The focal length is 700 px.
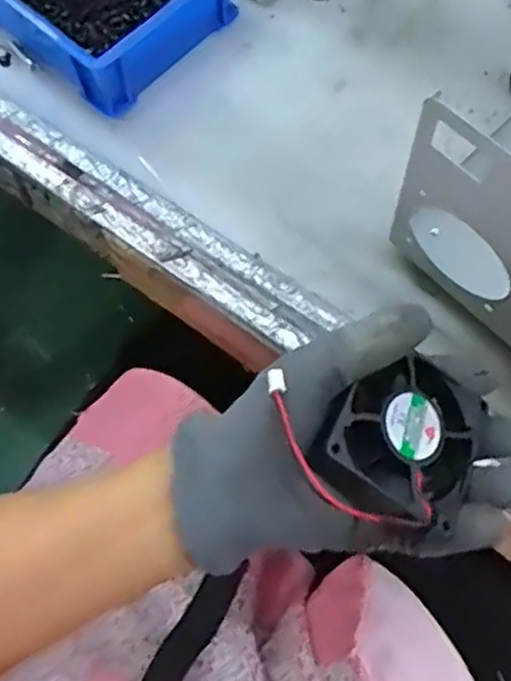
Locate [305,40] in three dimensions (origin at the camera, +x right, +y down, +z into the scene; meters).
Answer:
(0.039, -0.236, 0.519)

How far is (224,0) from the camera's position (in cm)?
49.9

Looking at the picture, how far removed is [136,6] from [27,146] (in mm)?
133

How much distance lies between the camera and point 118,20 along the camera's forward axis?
49.0cm

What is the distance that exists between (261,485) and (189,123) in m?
0.274

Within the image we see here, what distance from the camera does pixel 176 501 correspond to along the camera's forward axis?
32.9 centimetres

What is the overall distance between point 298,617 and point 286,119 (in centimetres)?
35.4

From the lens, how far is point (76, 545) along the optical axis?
332 mm

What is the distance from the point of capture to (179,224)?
46.8 centimetres

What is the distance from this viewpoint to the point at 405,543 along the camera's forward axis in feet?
1.161

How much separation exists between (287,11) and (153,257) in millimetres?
235

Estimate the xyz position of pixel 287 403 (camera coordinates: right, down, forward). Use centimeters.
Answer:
(1.4, 2.5, 32.3)

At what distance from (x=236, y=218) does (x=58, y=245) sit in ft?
3.017

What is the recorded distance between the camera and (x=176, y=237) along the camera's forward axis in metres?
0.463

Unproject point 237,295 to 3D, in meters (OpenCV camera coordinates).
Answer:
(-0.011, -0.031, 0.453)

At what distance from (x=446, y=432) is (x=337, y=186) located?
210mm

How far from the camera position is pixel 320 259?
47.6 centimetres

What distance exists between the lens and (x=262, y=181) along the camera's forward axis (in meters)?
0.484
